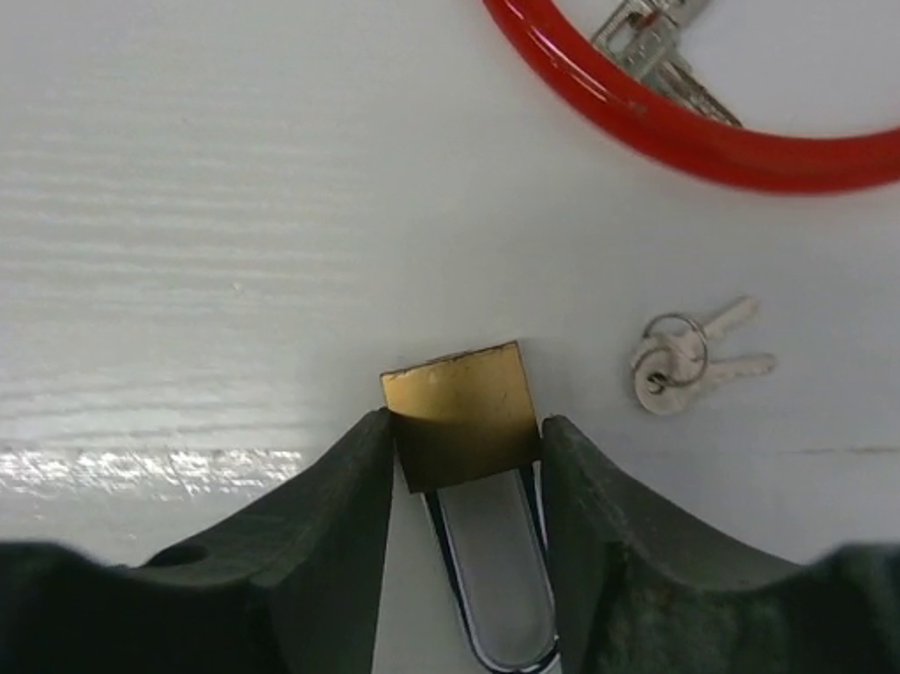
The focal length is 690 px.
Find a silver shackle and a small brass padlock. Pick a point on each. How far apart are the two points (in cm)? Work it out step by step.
Silver shackle: at (509, 604), depth ≈ 15.2 cm
Small brass padlock: at (459, 410), depth ≈ 14.3 cm
Difference in the image plane ≈ 4.5 cm
Depth difference = 15.2 - 14.3 = 0.9 cm
Straight-line distance = sqrt(difference in the image plane^2 + depth difference^2) = sqrt(4.5^2 + 0.9^2) = 4.6 cm
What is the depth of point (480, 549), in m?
0.152
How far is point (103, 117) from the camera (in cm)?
14.9
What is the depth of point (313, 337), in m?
0.151
